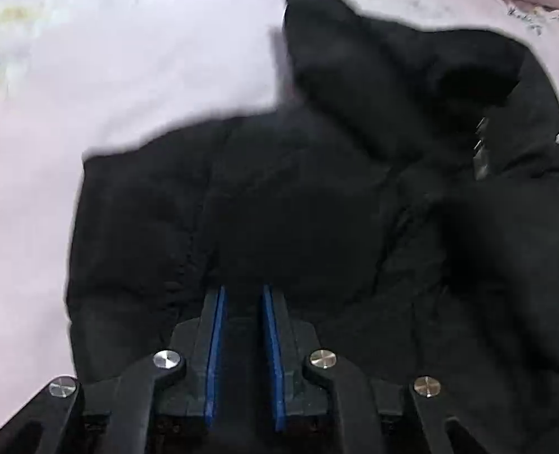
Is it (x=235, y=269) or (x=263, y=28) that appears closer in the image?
(x=235, y=269)

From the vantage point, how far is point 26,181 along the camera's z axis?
155 mm

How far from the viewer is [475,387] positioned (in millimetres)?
121

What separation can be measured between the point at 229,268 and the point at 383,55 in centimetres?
18.6

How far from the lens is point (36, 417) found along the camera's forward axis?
0.050 metres

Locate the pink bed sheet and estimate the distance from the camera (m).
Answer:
(23, 156), 0.163 m

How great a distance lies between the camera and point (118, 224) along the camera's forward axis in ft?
0.407

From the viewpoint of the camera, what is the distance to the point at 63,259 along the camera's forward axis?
0.137 m

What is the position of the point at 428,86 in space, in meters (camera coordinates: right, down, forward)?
(0.103, -0.092, 0.204)

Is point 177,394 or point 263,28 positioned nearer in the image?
point 177,394

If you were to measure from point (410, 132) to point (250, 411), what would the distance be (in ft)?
0.580

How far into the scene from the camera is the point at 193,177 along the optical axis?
14.1 cm

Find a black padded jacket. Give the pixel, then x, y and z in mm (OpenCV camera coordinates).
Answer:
(355, 210), at (33, -7, 145)

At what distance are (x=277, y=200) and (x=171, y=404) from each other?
0.298ft

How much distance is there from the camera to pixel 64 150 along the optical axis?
0.174 m

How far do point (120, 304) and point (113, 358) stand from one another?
2.1cm

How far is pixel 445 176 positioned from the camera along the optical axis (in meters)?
0.189

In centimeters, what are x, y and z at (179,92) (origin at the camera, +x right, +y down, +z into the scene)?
(-7.2, -9.8, 22.8)

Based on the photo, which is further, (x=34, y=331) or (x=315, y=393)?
(x=34, y=331)
